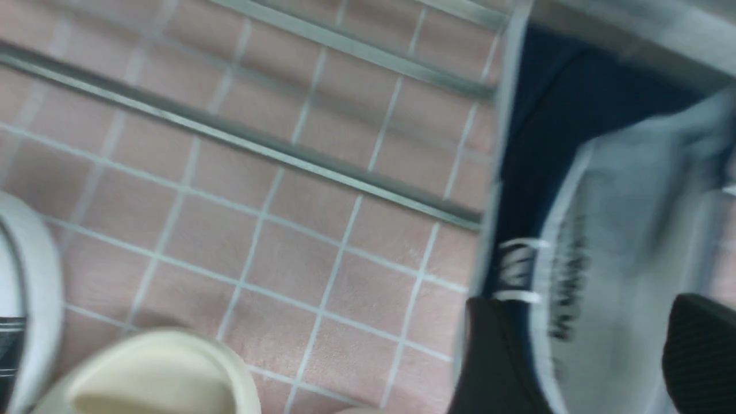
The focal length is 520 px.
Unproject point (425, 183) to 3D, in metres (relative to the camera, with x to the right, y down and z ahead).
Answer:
(0.035, -0.017, 0.321)

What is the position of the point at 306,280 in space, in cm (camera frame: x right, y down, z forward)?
(-3.6, 4.0, 30.5)

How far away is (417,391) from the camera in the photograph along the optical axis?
29.8 centimetres

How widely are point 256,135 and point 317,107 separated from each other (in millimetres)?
42

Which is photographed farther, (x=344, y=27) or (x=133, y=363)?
(x=344, y=27)

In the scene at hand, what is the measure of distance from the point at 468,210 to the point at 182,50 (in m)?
0.202

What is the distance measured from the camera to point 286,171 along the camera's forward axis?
0.316 meters

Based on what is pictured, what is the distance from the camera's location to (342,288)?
12.05 inches

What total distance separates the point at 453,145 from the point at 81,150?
0.731 feet

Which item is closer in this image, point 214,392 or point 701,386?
point 701,386

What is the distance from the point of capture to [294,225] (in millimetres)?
310

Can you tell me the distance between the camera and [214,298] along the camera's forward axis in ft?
0.985

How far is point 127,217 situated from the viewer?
305 mm

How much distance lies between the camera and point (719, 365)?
94 mm

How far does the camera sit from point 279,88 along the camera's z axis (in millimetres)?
324

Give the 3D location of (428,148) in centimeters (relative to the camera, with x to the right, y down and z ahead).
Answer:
(3.7, -4.0, 32.5)

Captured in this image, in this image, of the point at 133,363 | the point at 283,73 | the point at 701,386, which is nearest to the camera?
the point at 701,386

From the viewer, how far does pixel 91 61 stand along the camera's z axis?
0.318m

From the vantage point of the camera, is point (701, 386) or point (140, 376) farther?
point (140, 376)

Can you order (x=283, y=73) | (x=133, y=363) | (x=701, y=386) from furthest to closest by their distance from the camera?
(x=283, y=73) > (x=133, y=363) > (x=701, y=386)

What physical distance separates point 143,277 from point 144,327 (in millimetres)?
28

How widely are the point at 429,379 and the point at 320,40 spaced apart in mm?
217

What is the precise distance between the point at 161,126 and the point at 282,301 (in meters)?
0.128
